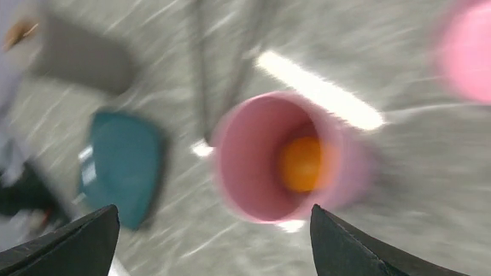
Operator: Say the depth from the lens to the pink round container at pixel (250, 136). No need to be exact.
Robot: approximately 32cm
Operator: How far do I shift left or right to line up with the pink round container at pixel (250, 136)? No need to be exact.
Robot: right 3cm
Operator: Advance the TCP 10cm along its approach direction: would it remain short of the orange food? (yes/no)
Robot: yes
